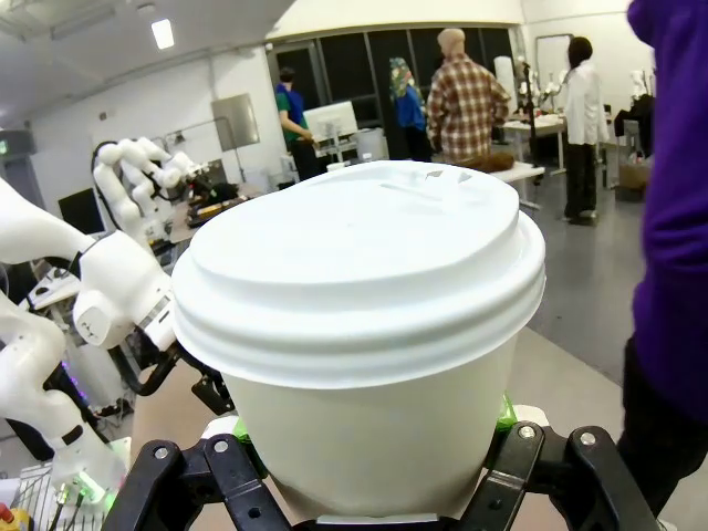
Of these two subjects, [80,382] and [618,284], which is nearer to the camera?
[80,382]

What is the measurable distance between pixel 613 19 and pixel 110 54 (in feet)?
22.210

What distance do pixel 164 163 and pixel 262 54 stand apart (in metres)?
4.383

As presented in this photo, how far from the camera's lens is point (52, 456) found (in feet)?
5.648

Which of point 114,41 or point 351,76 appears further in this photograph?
point 351,76

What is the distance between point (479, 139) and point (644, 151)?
2.533 metres

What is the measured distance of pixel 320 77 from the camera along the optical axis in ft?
18.953

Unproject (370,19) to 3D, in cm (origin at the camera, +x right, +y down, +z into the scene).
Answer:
(26.3, -407.3, 557.7)

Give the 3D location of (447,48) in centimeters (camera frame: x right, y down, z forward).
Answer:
(59.0, -142.0, 222.2)

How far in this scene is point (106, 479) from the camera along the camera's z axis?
0.698 meters

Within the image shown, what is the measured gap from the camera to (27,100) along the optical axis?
140.64 inches

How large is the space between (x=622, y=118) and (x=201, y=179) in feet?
13.760

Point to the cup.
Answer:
[365, 321]

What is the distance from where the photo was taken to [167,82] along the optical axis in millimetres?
5169

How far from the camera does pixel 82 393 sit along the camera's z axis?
203.1 centimetres

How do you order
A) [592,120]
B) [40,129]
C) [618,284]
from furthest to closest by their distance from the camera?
[40,129], [592,120], [618,284]

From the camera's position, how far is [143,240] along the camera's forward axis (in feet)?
6.697

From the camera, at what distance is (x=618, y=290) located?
2321 millimetres
